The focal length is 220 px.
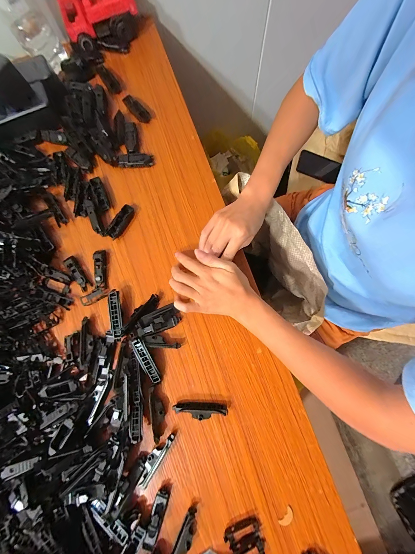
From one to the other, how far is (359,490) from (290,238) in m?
1.098

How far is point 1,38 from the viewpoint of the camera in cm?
43.7

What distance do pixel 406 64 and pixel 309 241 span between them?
10.91 inches

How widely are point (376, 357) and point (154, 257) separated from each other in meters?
1.103

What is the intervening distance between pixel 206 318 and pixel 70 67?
550mm

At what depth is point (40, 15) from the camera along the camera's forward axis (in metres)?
0.405

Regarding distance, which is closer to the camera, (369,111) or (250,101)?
(369,111)

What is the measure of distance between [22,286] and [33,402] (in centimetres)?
18.5

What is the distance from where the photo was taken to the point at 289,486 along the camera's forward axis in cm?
31.6

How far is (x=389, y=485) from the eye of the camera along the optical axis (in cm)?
87.4

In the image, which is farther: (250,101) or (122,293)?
(250,101)

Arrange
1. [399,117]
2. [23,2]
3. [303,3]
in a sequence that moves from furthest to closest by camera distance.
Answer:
[303,3]
[23,2]
[399,117]

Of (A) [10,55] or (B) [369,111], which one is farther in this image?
(A) [10,55]

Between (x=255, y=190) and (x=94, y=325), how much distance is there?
0.338 m

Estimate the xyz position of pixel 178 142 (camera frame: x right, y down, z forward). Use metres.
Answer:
(-0.056, -0.255, 0.415)

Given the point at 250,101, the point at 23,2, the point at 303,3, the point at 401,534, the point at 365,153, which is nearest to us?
the point at 365,153

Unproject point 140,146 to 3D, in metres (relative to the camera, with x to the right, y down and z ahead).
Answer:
(-0.126, -0.245, 0.408)

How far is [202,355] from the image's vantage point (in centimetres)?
35.1

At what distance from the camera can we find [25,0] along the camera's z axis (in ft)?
1.189

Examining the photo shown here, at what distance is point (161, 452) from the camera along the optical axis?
0.318 metres

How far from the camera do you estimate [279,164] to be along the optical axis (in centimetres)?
33.0

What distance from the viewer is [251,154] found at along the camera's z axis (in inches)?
33.94

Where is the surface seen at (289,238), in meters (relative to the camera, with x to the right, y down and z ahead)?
(0.159, -0.075, 0.424)
